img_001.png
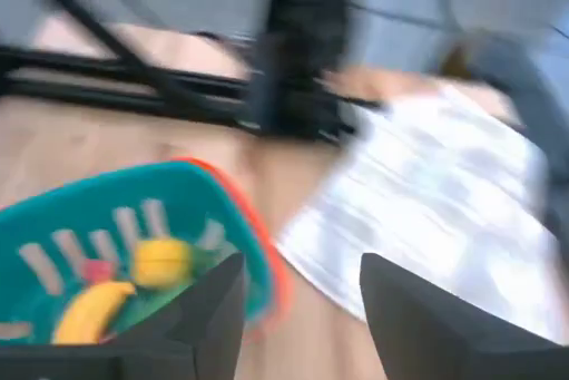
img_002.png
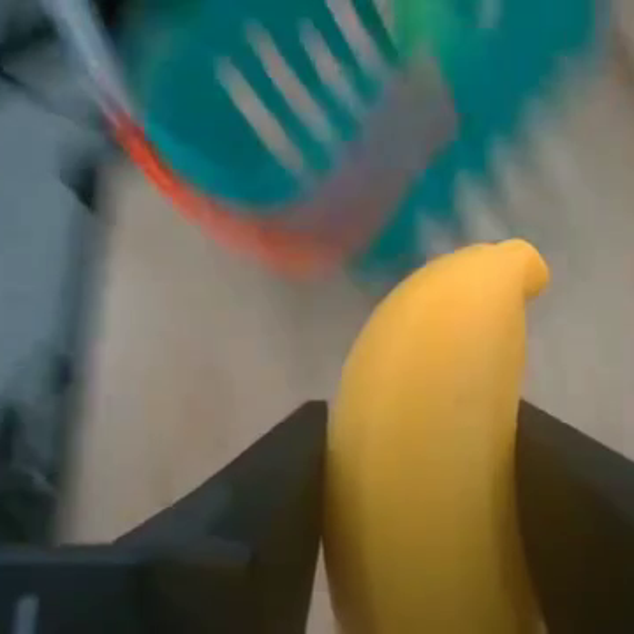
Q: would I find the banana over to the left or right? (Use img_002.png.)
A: right
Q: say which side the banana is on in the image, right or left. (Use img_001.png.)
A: left
